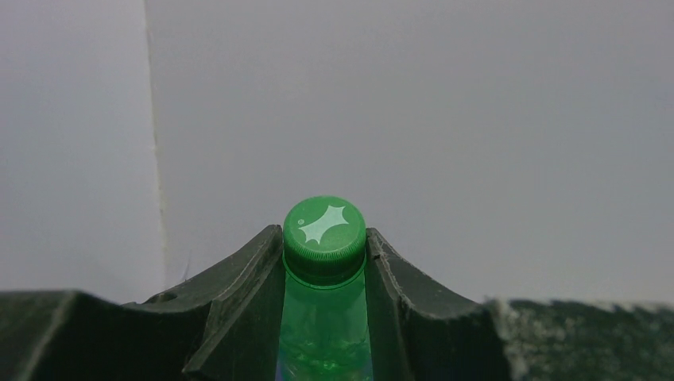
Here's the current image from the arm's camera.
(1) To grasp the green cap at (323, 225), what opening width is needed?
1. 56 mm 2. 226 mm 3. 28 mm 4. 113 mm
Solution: 3. 28 mm
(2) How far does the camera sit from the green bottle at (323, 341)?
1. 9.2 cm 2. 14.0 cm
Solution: 2. 14.0 cm
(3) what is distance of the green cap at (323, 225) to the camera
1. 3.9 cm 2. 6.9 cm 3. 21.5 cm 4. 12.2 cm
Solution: 4. 12.2 cm
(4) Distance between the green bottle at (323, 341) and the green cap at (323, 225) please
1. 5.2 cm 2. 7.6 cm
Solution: 1. 5.2 cm
